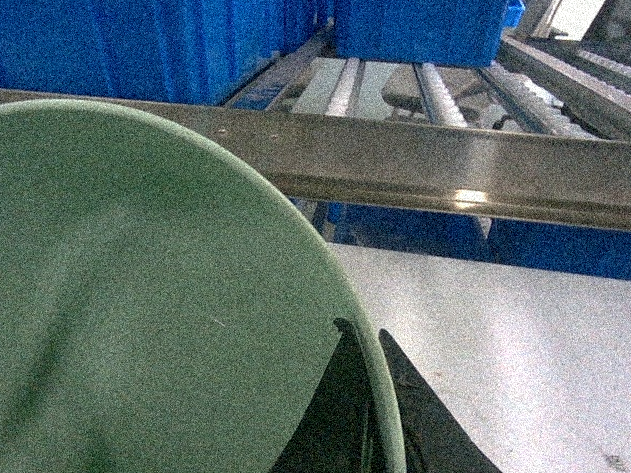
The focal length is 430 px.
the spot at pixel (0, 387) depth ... 115 millimeters
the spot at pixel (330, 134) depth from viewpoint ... 457 millimeters
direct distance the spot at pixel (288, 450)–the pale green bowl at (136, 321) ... 73 millimeters
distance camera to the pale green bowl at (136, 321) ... 120 millimeters
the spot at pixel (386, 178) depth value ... 481 millimeters
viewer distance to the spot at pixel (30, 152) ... 82 millimeters
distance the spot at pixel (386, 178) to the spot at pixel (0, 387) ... 414 millimeters
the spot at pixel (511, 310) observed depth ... 497 millimeters
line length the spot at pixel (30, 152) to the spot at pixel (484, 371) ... 444 millimeters
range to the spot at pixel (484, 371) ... 431 millimeters
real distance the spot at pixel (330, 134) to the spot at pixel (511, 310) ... 294 millimeters
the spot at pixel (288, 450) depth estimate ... 63 millimeters
